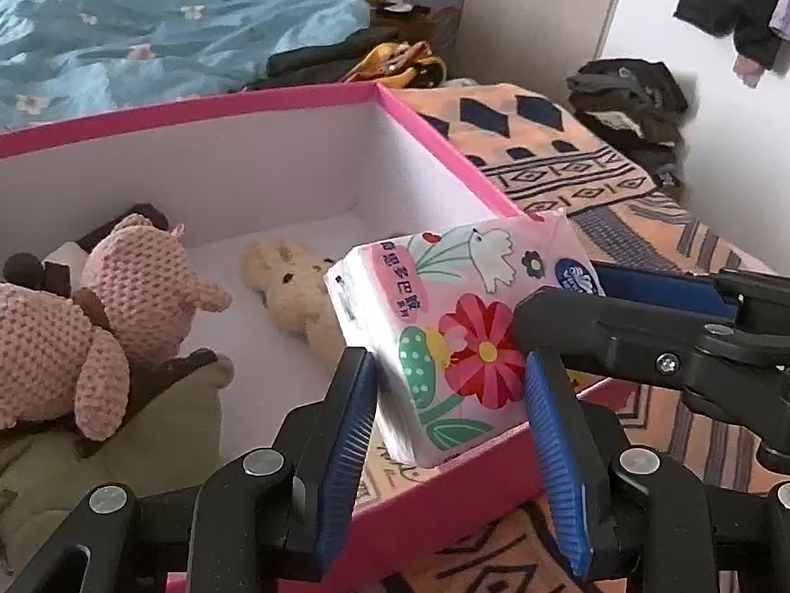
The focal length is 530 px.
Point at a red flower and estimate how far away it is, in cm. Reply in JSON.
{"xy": [487, 367], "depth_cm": 12.1}
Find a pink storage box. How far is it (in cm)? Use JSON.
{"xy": [333, 168], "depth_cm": 34.4}
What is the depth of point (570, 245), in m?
0.152
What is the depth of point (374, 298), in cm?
11.6
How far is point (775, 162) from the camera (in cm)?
133.3
